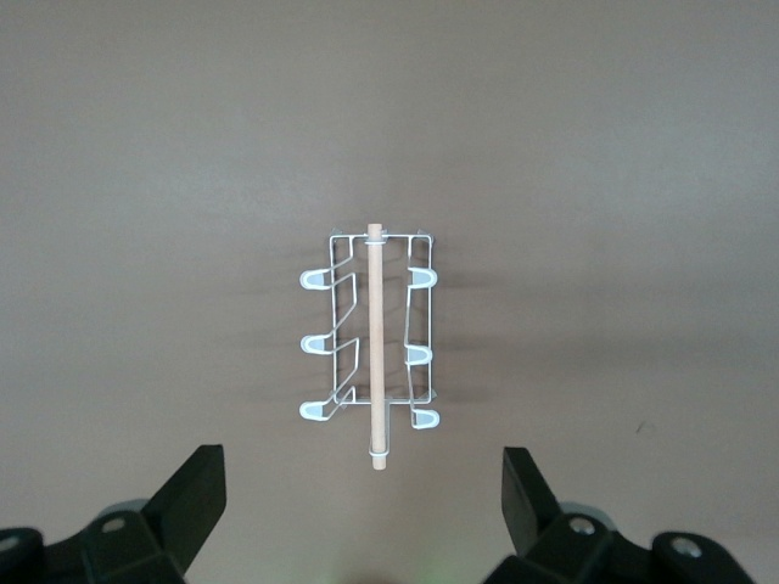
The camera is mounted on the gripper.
<question>For the wooden rod, give the up-or-down offset from the gripper's boresight in the wrist image. Measure in mm. Use a full sentence.</question>
<answer>Measured in the wrist cam image, the wooden rod's vertical distance from the end effector's aim line is 102 mm up.</answer>
